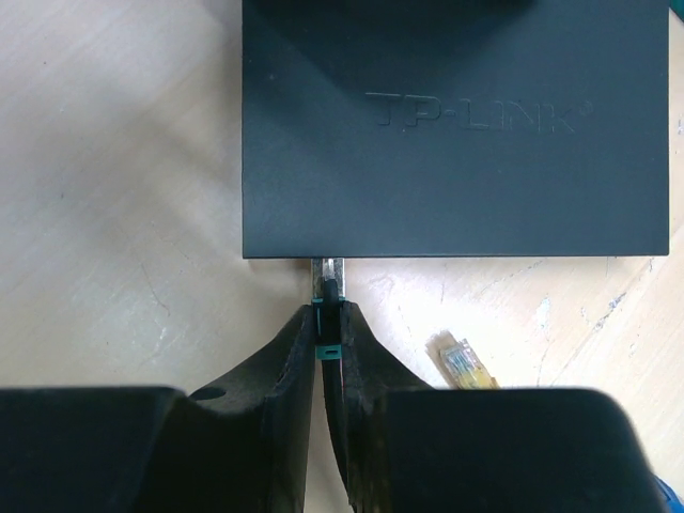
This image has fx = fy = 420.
Prompt: I'd like the distance from the camera to the small flat black box near x=460, y=160.
Response: 14.3 centimeters

Prompt: Estimate how far from the lens the loose yellow plug near x=462, y=360 is.
Response: 16.4 centimeters

Prompt: Please report the distance between the lens and the point at x=606, y=473.
Response: 3.0 centimeters

Prompt: Would the point at x=556, y=229 be more than 30 centimeters from the camera in this shot? True or false?
Response: false

